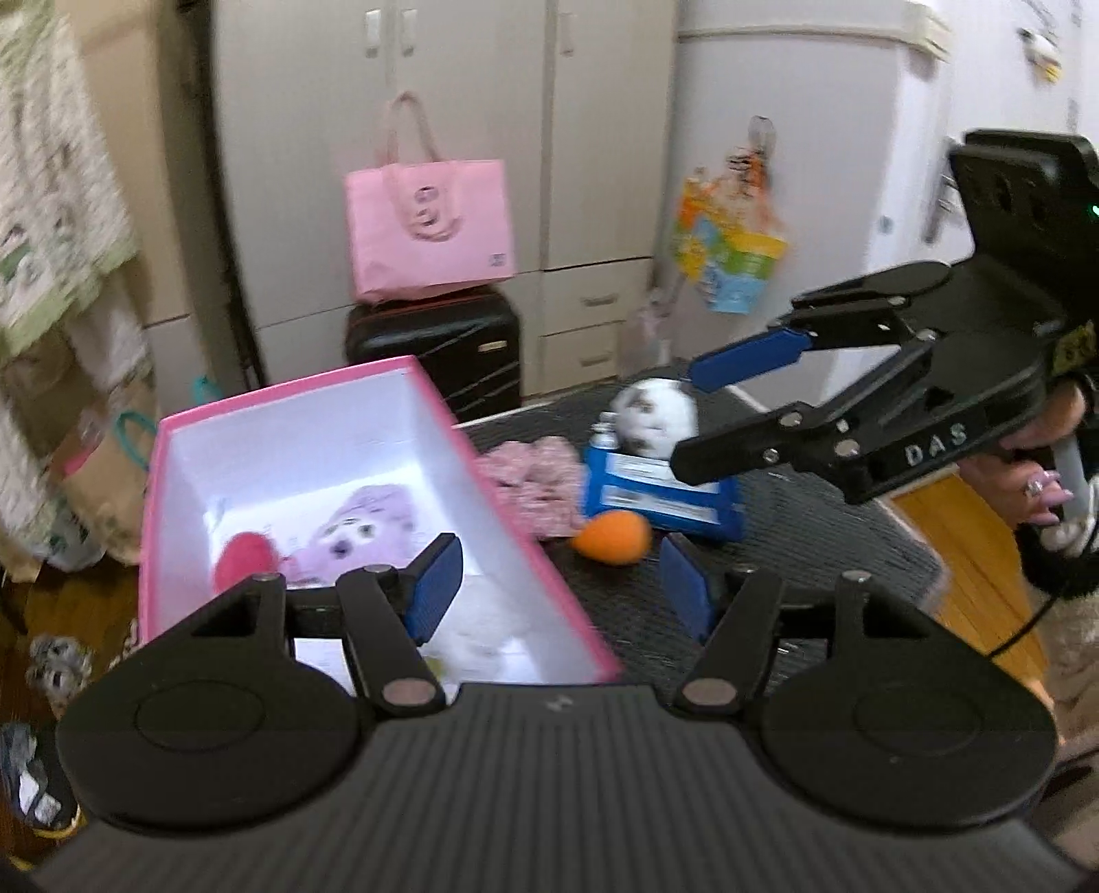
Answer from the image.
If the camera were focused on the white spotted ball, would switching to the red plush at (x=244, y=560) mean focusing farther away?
no
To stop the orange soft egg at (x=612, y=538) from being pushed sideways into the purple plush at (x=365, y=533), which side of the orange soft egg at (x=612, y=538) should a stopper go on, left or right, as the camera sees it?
left
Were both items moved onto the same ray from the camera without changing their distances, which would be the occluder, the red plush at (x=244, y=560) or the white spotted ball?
the red plush
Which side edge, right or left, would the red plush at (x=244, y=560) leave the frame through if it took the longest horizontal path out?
right
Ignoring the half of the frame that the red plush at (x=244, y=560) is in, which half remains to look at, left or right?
right
